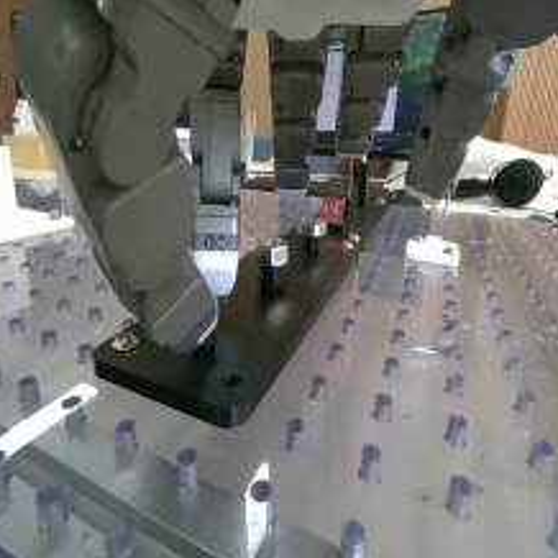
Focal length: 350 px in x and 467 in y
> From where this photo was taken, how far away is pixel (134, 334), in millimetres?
About 148 millimetres from the camera.
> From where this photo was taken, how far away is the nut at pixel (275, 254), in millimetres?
About 195 millimetres from the camera.
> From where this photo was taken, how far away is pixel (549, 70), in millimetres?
About 2059 millimetres from the camera.
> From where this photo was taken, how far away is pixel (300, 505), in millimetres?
About 91 millimetres from the camera.
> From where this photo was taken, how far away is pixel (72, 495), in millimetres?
About 92 millimetres from the camera.
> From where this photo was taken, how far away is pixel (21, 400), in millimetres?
About 123 millimetres from the camera.
